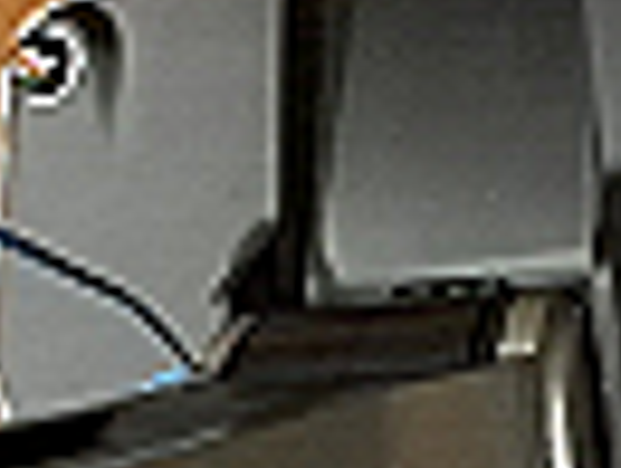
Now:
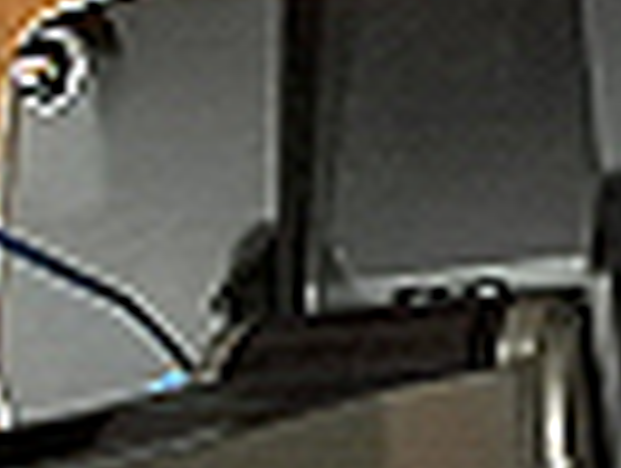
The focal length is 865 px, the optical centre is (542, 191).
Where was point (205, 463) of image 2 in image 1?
on the gripper
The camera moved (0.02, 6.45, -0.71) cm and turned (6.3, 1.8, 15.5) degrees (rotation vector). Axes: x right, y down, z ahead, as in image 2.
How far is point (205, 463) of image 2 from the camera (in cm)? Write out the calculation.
Same point in image 1: it moves with the camera, so can't triangulate
Depth by eye ≈ 17.5 cm
